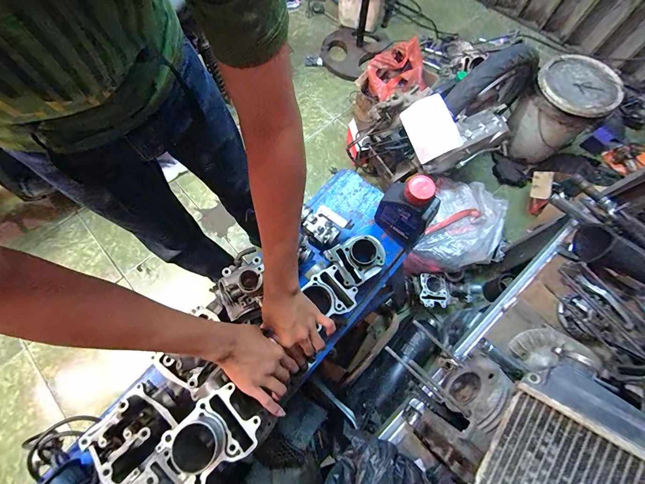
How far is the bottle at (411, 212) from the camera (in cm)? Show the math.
Edges: (430, 177), (388, 236)
Actual size ≈ 16.0 cm
Size in the image = √((430 - 388)² + (236 - 177)²) = 72 px
Focal length ≈ 290 px
Distance from the camera = focal length · actual size / size in the image = 290 · 16.0 / 72 = 64.4 cm
